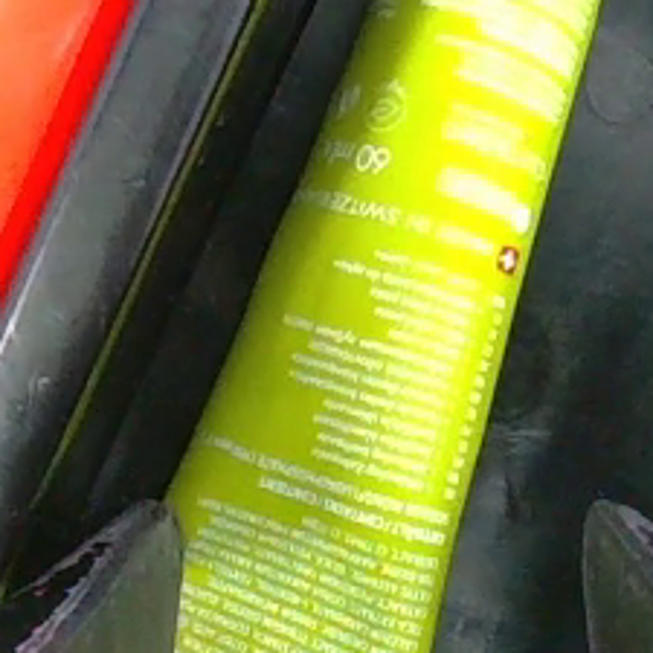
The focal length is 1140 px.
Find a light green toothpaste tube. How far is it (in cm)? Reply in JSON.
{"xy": [326, 465], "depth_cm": 13.4}
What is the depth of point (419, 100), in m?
0.136
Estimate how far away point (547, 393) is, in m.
0.185
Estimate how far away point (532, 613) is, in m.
0.190
